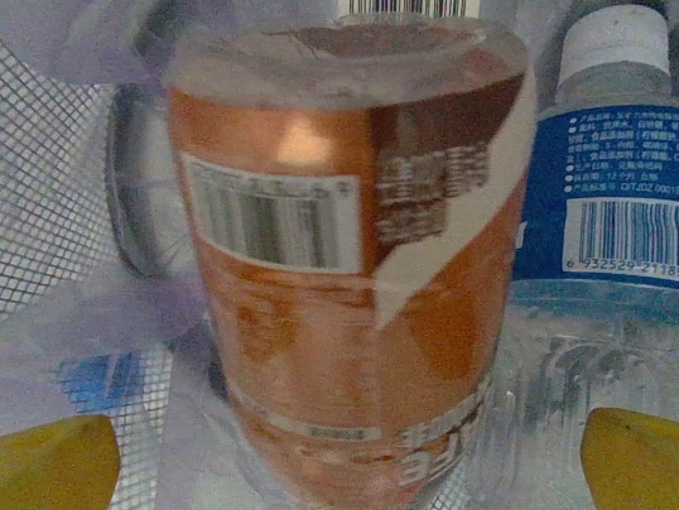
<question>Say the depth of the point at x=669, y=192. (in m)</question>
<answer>0.111 m.</answer>
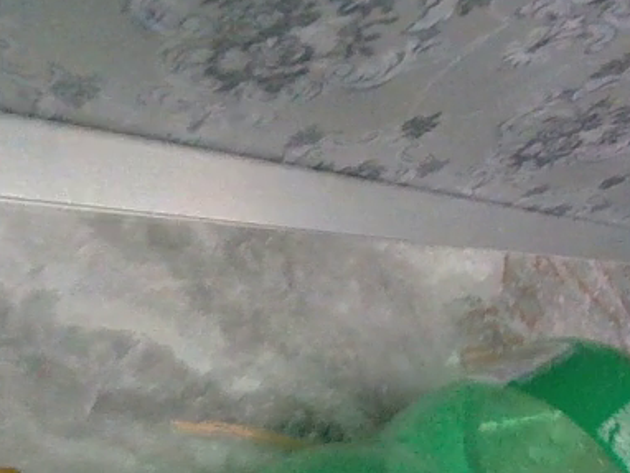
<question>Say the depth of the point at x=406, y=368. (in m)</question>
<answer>0.170 m.</answer>
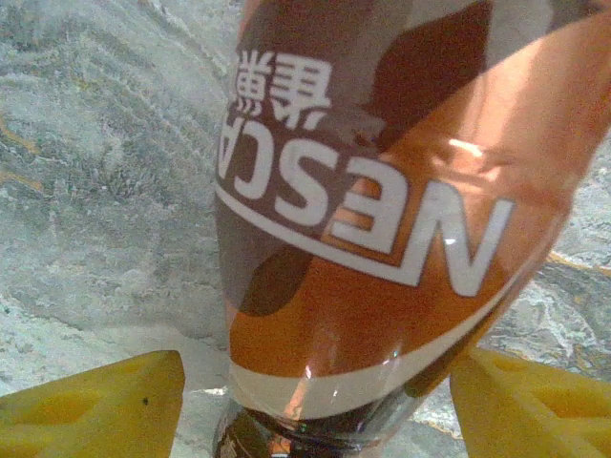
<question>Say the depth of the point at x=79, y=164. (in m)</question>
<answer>0.095 m.</answer>
